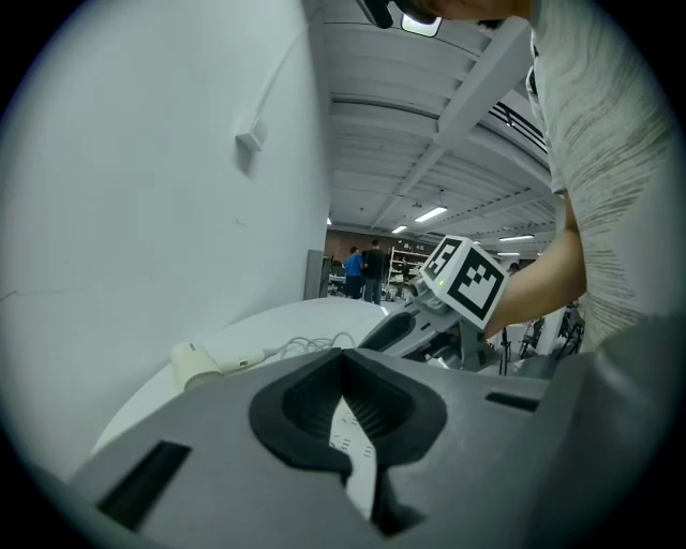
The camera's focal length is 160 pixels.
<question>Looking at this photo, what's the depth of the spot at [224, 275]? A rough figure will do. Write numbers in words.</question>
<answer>forty centimetres</answer>
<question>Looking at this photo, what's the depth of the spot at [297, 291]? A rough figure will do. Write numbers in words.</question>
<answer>one hundred twenty centimetres</answer>
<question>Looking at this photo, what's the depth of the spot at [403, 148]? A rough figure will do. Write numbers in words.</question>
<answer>one hundred eighty-three centimetres</answer>
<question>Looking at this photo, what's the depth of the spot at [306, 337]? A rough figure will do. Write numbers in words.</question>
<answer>forty-seven centimetres</answer>
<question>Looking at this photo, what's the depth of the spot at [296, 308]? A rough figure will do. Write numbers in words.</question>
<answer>seventy-one centimetres</answer>
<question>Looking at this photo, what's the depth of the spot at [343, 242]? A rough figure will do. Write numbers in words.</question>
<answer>four hundred forty-seven centimetres</answer>
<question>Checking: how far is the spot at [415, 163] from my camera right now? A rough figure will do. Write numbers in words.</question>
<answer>two hundred ten centimetres</answer>
